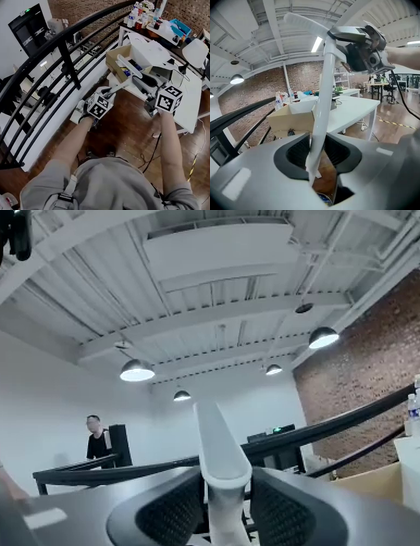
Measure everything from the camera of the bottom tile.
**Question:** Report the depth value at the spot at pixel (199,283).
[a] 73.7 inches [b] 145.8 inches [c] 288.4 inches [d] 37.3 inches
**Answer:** [a] 73.7 inches

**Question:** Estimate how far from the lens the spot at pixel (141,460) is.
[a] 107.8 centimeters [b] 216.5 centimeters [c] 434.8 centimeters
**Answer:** [c] 434.8 centimeters

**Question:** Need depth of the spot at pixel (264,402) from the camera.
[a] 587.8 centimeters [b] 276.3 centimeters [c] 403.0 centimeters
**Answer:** [a] 587.8 centimeters

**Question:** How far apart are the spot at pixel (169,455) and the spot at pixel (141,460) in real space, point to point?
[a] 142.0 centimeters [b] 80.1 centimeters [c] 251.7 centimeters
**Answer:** [a] 142.0 centimeters

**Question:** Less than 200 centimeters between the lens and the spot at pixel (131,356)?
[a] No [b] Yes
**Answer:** [a] No

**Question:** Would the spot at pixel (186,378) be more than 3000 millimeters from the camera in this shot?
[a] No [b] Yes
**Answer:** [b] Yes

